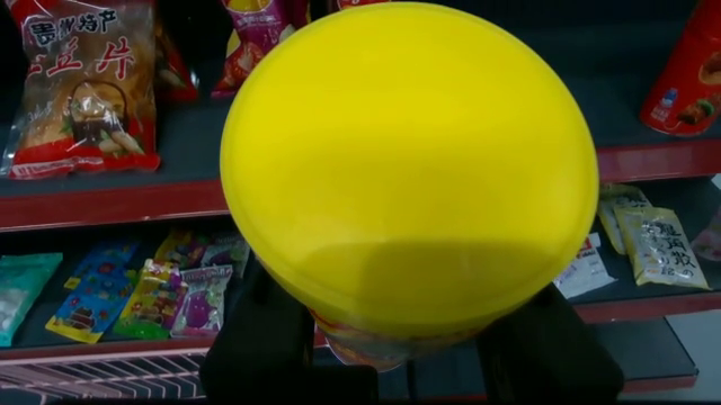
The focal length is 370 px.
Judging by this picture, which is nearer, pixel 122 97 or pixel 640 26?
pixel 122 97

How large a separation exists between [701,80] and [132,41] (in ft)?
2.048

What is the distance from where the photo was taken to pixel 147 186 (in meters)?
0.396

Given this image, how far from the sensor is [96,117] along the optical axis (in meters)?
0.399

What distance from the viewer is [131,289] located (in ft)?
2.578

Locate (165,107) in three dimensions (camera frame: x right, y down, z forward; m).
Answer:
(-0.270, -0.140, 0.502)

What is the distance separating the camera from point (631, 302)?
72.6 cm

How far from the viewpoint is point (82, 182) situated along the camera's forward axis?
16.01 inches

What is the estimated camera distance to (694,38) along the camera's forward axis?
1.226 feet

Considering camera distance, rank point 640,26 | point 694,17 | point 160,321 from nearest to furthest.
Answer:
point 694,17
point 640,26
point 160,321

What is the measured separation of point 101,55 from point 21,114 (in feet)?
0.401

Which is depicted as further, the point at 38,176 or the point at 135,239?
the point at 135,239

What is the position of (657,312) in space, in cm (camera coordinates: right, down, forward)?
(60.2, 20.9, 74.4)

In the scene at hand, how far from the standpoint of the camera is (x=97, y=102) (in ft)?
1.308

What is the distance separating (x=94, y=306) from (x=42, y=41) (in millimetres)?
541

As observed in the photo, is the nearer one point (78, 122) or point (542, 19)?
point (78, 122)

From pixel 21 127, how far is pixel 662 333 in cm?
148.6

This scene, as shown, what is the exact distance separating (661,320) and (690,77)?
1000 millimetres

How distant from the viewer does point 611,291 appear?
73.4 cm

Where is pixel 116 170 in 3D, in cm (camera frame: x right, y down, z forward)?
(-27.5, -4.4, 41.0)

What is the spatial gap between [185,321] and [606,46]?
86.4cm

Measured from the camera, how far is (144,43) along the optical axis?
44.4cm

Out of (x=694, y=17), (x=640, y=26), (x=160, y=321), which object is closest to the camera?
(x=694, y=17)
